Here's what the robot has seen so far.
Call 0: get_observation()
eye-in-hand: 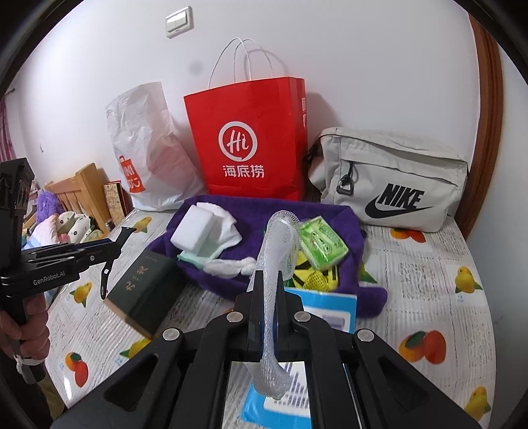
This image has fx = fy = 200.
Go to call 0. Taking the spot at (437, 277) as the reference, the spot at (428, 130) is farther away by 8.1 centimeters.
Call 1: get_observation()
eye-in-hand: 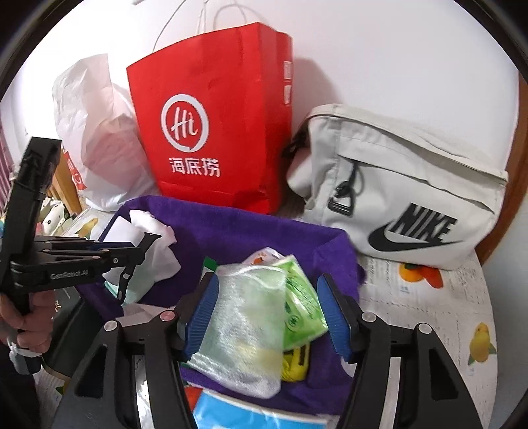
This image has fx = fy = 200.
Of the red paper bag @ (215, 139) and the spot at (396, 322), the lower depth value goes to the spot at (396, 322).
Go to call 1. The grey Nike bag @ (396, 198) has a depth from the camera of 19.2 centimeters.
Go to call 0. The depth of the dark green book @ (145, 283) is 23.6 centimeters.
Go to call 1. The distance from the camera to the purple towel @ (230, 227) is 28.0 centimeters.
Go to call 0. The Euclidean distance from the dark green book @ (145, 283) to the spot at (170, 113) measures 49.5 centimeters.
